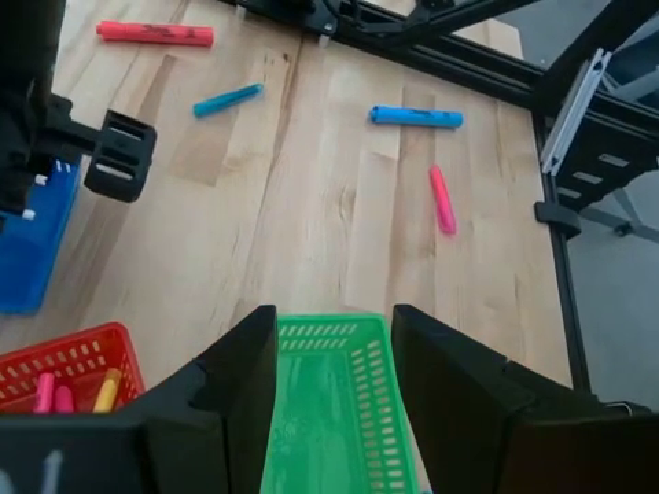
Measured from the camera, the farther of point (434, 291) and point (641, 157) is point (641, 157).
The image puts point (463, 78) at a depth of 610 mm.
Between point (175, 26) and point (153, 258), the one that lies farther from the camera is point (175, 26).
In camera coordinates, point (206, 387) has a depth of 64 mm.
Between point (423, 169) and point (206, 387), the distance is 485 mm.
